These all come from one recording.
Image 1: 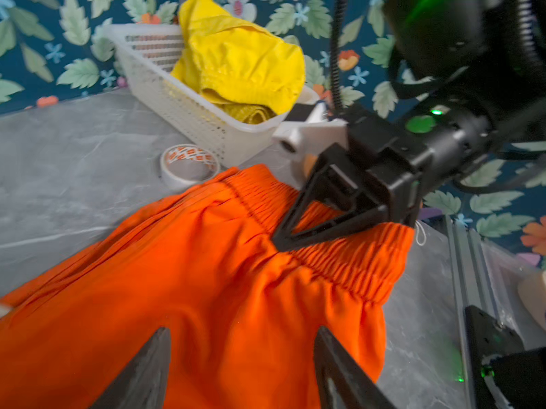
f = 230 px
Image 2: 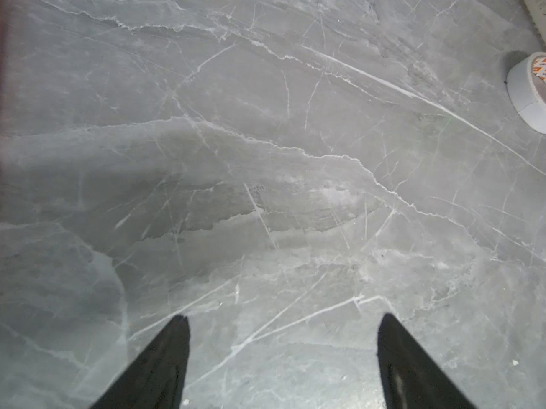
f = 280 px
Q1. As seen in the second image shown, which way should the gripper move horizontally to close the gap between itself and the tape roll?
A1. Right

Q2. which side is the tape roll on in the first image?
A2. Left

